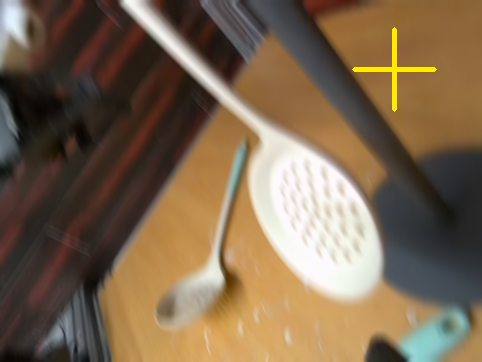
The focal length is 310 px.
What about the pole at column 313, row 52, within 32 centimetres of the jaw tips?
Yes
